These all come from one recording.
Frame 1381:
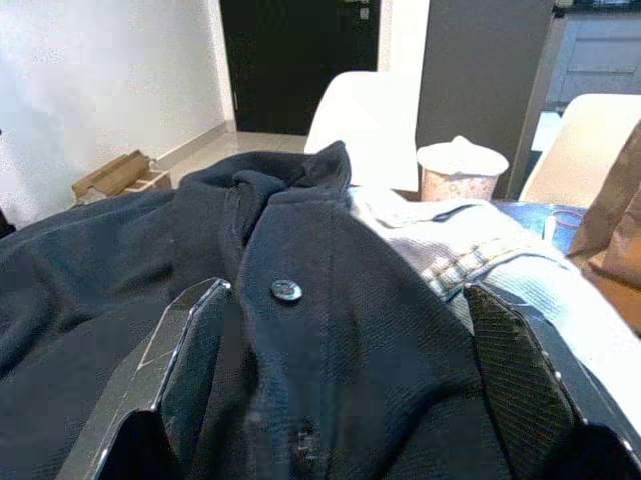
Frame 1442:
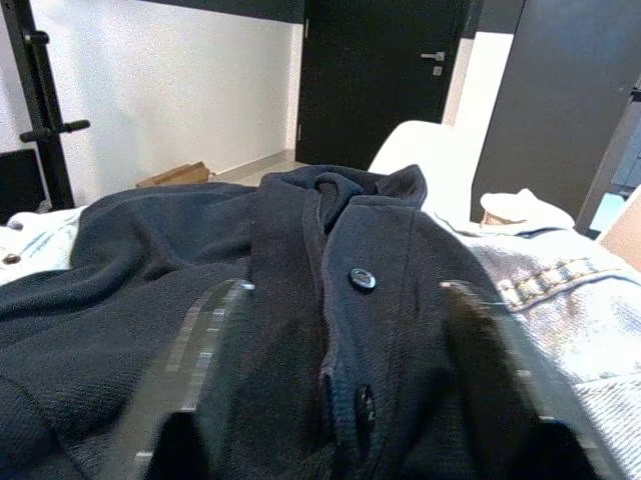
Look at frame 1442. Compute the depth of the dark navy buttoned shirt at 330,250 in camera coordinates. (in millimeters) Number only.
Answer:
133
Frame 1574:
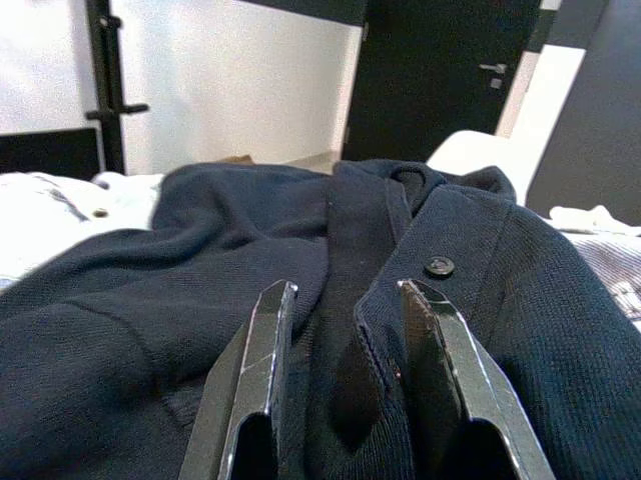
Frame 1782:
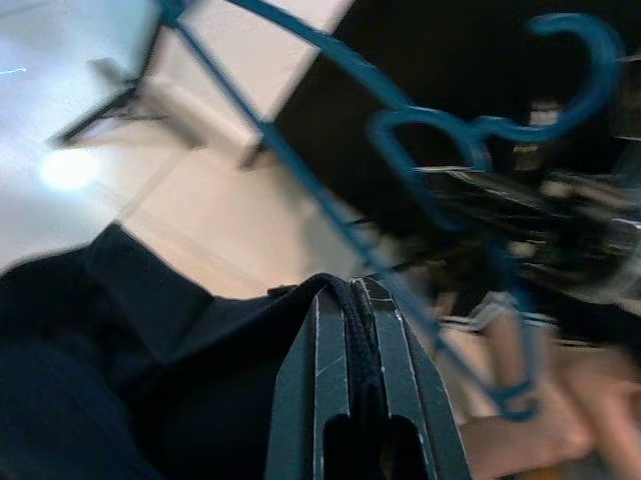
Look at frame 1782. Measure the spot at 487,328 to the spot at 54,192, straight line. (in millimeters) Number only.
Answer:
1005
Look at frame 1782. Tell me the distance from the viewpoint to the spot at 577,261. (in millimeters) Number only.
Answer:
202
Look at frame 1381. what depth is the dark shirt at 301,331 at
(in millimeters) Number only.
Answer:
122
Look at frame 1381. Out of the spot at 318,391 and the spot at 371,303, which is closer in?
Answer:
spot at 318,391
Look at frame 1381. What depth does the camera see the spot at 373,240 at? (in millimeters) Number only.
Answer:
154
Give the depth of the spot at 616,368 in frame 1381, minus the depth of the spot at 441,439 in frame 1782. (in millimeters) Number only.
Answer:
42
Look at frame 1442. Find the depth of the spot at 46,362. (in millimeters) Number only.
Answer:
109
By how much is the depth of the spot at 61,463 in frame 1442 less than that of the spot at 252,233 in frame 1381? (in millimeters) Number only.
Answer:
71
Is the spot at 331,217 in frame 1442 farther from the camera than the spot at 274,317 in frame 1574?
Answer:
Yes
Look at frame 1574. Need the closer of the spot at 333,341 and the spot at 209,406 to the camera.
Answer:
spot at 209,406
